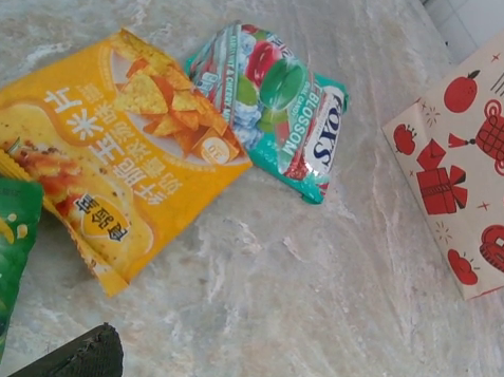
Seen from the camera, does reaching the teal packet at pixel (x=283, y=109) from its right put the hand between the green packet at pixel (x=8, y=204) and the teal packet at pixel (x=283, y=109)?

No

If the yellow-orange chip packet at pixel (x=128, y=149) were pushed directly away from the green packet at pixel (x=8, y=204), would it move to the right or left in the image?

Right

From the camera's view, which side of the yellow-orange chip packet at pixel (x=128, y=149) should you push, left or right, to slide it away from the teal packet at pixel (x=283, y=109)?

Right

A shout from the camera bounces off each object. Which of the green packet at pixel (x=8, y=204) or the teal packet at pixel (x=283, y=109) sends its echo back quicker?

The green packet

